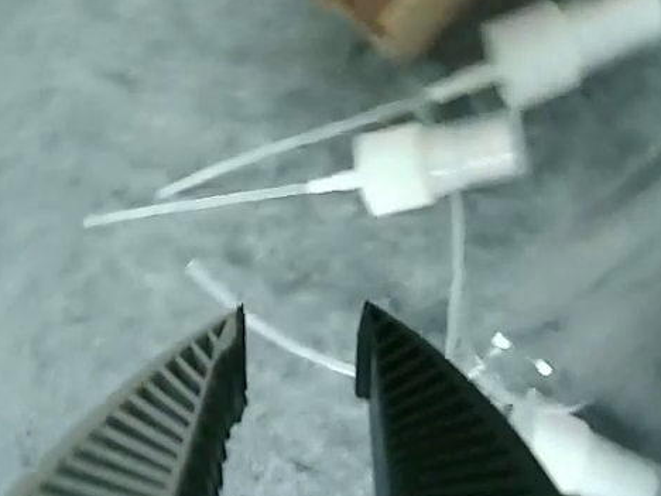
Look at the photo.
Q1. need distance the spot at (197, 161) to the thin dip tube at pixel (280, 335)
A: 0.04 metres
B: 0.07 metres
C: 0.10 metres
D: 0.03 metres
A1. B: 0.07 metres

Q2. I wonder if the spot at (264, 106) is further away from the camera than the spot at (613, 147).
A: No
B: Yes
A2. B: Yes

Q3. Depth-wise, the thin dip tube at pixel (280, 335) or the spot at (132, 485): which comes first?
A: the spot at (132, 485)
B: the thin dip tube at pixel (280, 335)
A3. A: the spot at (132, 485)

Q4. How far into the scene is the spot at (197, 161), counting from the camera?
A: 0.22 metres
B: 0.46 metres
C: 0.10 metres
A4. A: 0.22 metres

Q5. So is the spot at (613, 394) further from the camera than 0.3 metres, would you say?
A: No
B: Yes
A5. A: No

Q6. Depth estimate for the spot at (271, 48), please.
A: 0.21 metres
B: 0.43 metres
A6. A: 0.21 metres

